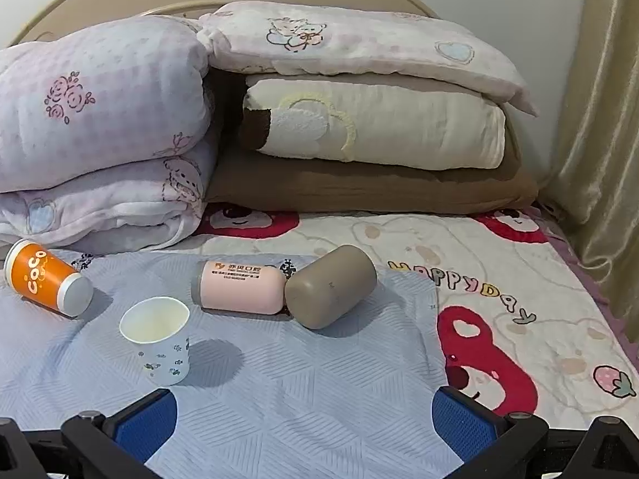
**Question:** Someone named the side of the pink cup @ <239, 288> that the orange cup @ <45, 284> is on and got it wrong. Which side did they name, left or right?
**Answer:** right

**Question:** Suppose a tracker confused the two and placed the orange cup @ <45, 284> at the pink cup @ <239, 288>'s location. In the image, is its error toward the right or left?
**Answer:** right

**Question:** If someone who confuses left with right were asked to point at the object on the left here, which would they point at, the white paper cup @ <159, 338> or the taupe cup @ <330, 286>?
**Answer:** the taupe cup

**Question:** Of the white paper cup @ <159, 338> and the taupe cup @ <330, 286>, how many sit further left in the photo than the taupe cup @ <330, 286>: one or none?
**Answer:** one

